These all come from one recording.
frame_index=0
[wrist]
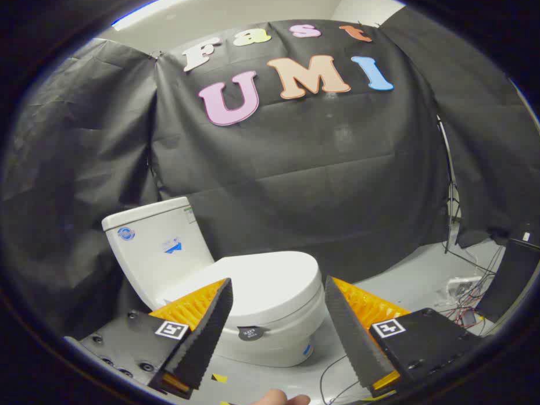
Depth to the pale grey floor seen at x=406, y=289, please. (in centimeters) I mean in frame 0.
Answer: 59.5 cm.
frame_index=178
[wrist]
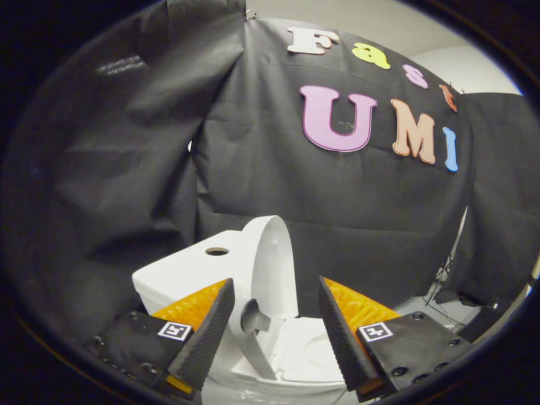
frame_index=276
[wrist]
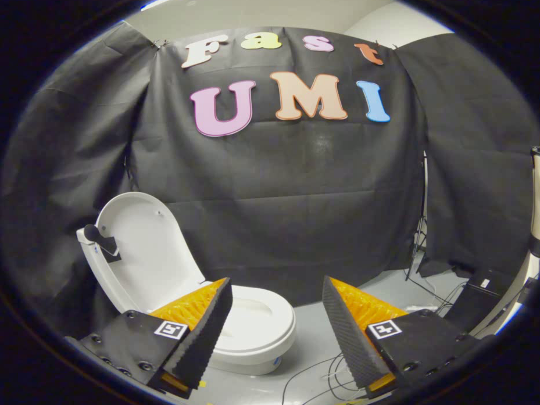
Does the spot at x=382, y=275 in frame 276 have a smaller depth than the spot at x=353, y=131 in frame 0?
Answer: No.
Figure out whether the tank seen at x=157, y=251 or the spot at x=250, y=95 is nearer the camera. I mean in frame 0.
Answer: The tank seen at x=157, y=251.
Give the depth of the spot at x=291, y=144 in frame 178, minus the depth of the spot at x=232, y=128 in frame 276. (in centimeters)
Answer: -10.2 cm.
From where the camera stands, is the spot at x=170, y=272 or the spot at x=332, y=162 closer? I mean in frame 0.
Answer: The spot at x=170, y=272.
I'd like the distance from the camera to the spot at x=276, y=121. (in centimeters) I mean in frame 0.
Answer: 74.5 cm.
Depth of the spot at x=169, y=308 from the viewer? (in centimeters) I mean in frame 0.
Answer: 8.8 cm.
